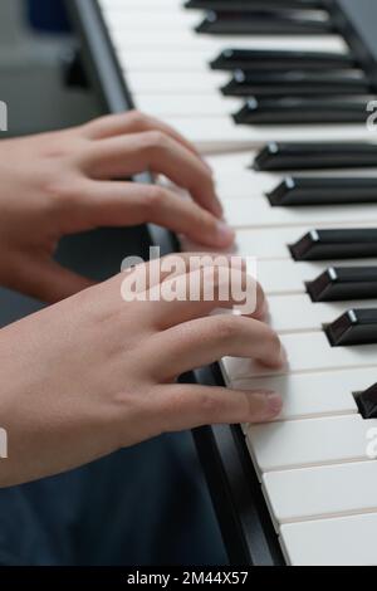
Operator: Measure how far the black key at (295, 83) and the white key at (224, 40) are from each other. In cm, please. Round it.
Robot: 6cm.
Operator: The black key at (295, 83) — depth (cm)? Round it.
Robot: 76cm.
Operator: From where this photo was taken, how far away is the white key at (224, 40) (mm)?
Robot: 799mm.
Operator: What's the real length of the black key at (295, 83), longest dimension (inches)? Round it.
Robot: 3in.
